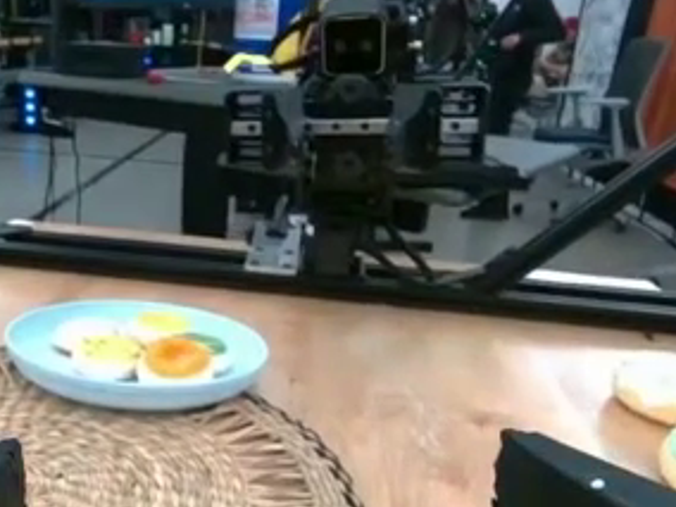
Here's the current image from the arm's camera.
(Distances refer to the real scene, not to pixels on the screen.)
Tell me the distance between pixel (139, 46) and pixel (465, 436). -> 94.5 centimetres
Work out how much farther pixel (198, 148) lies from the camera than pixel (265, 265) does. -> 36.0 centimetres
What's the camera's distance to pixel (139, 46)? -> 123.6 centimetres
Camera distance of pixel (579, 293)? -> 78.7 centimetres
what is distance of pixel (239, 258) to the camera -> 77.9 centimetres
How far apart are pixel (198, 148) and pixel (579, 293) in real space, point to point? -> 56.7 centimetres
